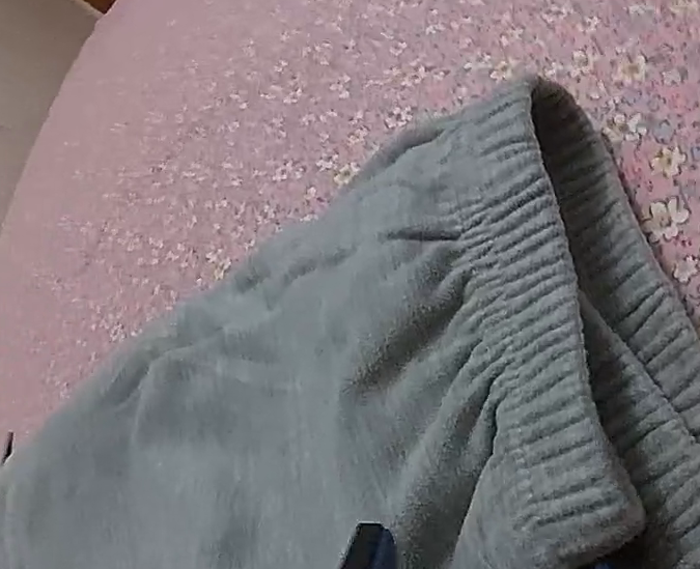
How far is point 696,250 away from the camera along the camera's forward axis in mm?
131

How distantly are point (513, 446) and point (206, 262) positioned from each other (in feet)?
0.658

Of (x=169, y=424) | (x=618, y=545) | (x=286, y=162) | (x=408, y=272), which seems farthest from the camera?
(x=286, y=162)

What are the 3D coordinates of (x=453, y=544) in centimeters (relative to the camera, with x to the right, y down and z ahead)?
(2.0, 5.1, 11.7)

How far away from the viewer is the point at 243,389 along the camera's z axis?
19.7cm

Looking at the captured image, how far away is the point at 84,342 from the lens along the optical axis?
1.140 ft

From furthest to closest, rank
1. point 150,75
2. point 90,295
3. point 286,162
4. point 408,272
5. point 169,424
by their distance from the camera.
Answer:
point 150,75, point 90,295, point 286,162, point 169,424, point 408,272

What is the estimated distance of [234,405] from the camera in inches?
7.79

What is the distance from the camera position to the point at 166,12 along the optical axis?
1.751ft

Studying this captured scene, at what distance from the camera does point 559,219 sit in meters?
0.129

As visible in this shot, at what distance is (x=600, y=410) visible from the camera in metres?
0.111

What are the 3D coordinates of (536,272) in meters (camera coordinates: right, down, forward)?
(0.038, -0.003, 0.126)

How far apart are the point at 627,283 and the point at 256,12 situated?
332 millimetres

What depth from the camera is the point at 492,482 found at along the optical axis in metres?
0.111

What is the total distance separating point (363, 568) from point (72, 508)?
206 mm

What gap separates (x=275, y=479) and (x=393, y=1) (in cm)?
21.9

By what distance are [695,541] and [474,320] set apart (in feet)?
0.215

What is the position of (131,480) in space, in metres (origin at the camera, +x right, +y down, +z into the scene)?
(-0.088, 0.072, 0.228)

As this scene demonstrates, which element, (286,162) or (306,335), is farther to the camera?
(286,162)

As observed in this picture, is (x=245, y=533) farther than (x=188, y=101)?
No

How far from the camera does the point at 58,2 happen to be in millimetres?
2504

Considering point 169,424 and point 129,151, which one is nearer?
point 169,424
